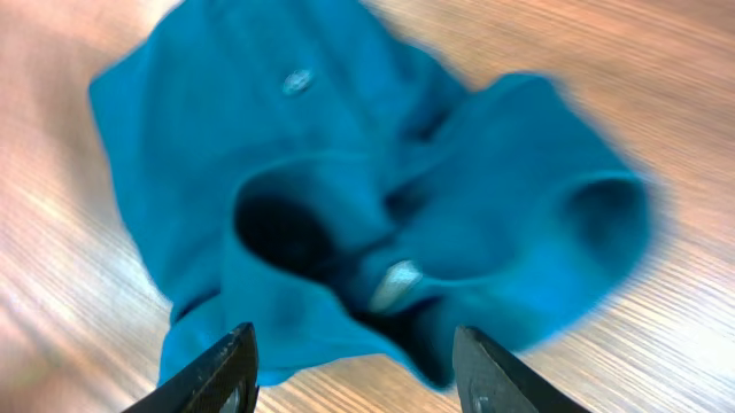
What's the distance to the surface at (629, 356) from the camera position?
about 204 mm
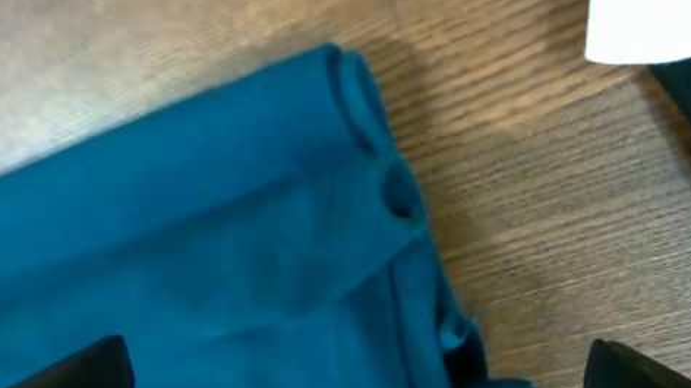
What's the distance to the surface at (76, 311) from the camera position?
about 175 mm
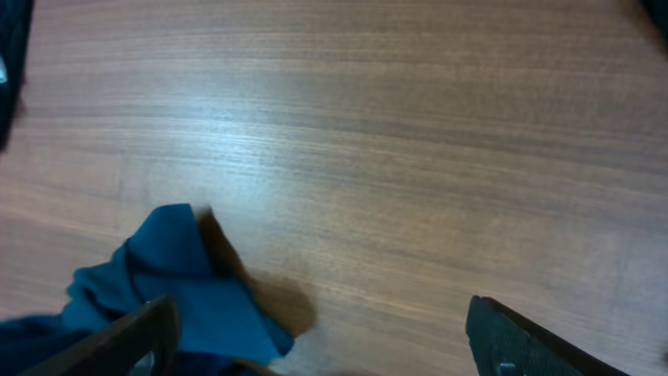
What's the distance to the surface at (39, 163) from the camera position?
about 426 mm
